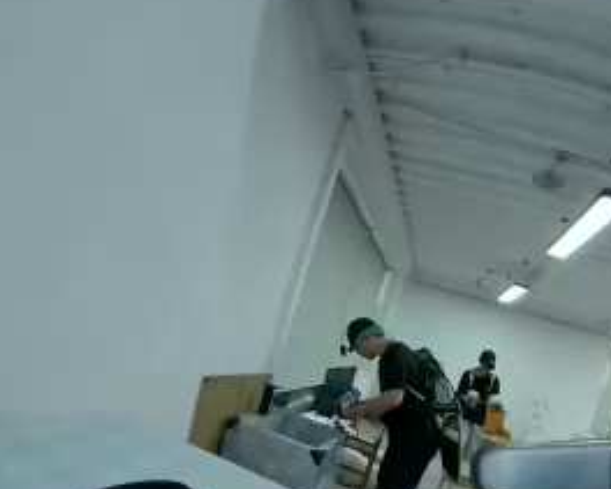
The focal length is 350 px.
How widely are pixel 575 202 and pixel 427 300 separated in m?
2.112

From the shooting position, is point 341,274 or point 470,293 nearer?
point 341,274

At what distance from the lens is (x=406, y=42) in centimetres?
182.5

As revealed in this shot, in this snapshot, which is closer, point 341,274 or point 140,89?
point 140,89

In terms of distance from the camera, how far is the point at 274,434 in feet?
4.572

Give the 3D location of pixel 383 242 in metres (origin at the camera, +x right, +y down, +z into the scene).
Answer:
(0.875, -0.043, 3.969)

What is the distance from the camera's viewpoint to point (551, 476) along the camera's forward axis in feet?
0.329

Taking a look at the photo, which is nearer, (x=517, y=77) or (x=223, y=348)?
(x=223, y=348)

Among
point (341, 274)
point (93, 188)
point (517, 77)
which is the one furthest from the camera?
point (341, 274)

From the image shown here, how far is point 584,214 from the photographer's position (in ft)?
6.189

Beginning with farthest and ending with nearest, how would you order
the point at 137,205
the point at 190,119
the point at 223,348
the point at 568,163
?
the point at 568,163 > the point at 223,348 > the point at 190,119 > the point at 137,205

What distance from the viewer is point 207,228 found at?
4.161 feet

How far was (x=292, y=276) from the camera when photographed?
6.299ft

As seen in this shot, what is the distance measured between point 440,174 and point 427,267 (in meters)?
1.589

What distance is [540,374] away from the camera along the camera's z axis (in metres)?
3.389

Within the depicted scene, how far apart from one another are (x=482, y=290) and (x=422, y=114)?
2424 millimetres

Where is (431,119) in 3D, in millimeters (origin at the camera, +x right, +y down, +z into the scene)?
(821, -877, 2301)

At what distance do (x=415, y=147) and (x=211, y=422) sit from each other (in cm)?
233.7

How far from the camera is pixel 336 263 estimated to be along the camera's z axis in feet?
10.122

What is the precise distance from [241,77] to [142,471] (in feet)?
4.095

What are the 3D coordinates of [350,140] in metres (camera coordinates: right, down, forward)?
(0.291, -0.712, 2.400)

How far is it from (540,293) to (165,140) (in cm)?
468.9

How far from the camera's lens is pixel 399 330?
4.004 metres
